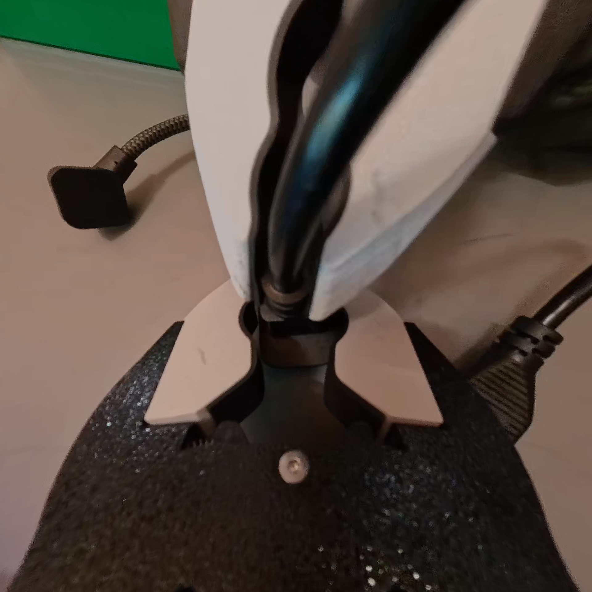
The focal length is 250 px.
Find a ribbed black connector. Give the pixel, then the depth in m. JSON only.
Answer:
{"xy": [506, 378], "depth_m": 0.103}

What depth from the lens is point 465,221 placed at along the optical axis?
160 millimetres

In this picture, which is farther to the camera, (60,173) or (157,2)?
(157,2)

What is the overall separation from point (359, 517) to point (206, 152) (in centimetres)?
8.1

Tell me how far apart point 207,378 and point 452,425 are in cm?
6.4

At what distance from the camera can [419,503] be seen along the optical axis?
0.044 meters

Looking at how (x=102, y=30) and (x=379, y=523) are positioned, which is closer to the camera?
(x=379, y=523)

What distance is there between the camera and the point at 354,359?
7.7 centimetres

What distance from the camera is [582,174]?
166 mm

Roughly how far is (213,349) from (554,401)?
0.173 meters

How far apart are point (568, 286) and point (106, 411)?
0.176 metres

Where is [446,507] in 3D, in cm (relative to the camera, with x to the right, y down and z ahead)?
(2.7, 3.7, 4.4)

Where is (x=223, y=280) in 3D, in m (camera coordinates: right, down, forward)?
(-0.046, -0.010, 0.157)

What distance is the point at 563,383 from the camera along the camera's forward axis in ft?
0.431

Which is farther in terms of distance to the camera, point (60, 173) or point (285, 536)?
point (60, 173)

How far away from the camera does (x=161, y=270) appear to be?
16.0 centimetres

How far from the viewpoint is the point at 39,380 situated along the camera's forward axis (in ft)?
0.472

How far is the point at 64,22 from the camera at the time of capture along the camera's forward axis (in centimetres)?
19.6

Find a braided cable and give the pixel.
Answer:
(89, 195)
